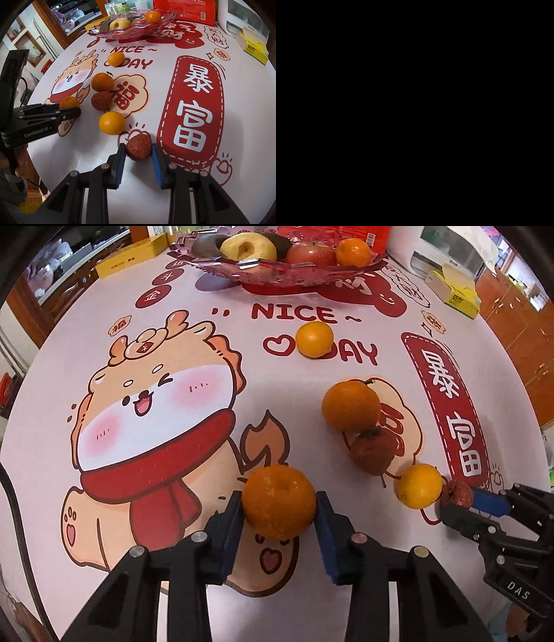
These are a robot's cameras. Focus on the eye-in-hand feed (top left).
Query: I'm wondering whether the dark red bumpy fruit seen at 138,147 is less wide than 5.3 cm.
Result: yes
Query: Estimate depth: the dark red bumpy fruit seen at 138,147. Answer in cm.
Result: 10.7
